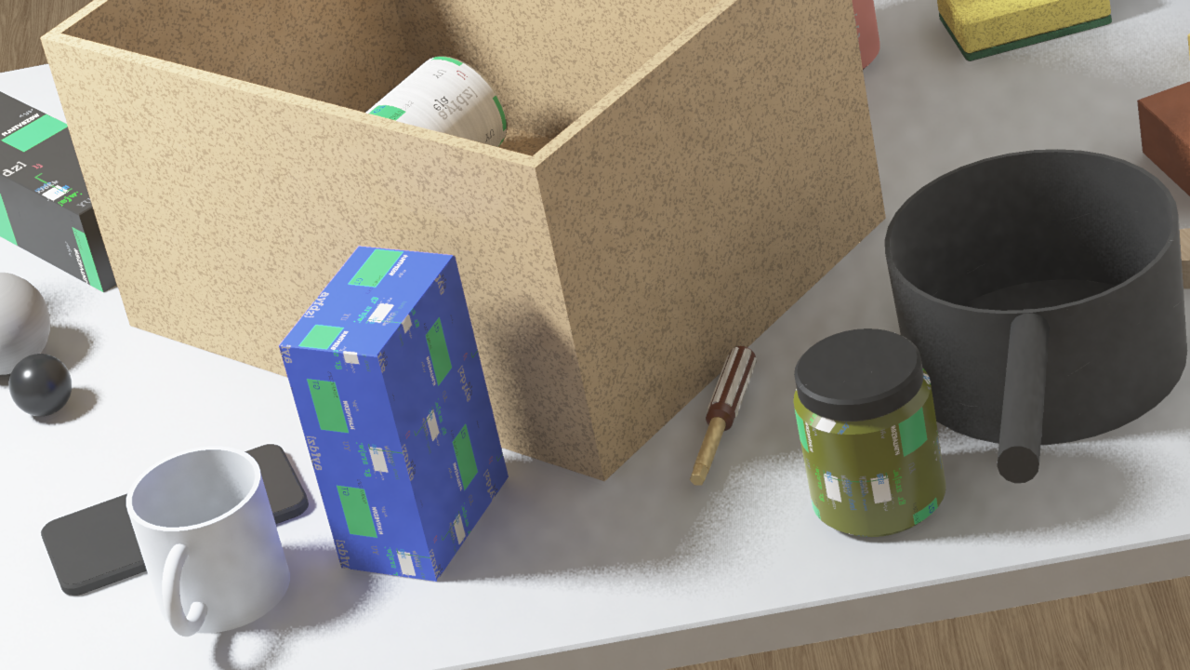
Kindly provide the distance between the screwdriver at pixel <724, 407> and the pot at pixel <1037, 260>. Answer: 0.22 m
From this vantage point, how far off is the pot at pixel <1037, 260>? Answer: 2.09 m
Estimate how far from the lens the ball at pixel <40, 384> is. Answer: 2.15 m
Depth estimate for the screwdriver at pixel <724, 407>, please. Answer: 2.03 m
Compute the depth of the mug at pixel <208, 540> in camera coordinates. Answer: 1.93 m
In this picture, how far from the camera is pixel <675, 277>? Answer: 2.02 m
The ball at pixel <40, 384> and pixel <657, 410>: distance? Answer: 0.40 m
